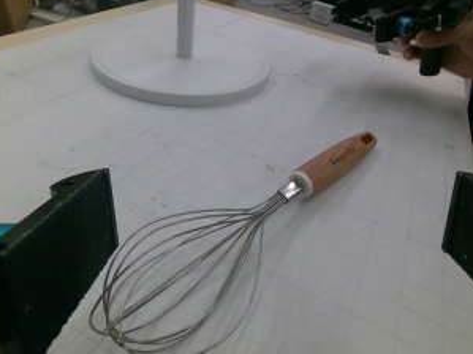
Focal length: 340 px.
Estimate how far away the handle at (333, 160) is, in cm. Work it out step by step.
Actual size ≈ 2.2 cm
Endpoints: (327, 150), (343, 174)
Size in the image = √((343 - 327)² + (174 - 150)²) = 29 px
Distance = focal length × actual size / size in the image = 340 × 2.2 / 29 = 25.8 cm
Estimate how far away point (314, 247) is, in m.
0.222
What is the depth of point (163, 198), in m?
0.238
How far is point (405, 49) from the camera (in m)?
0.393
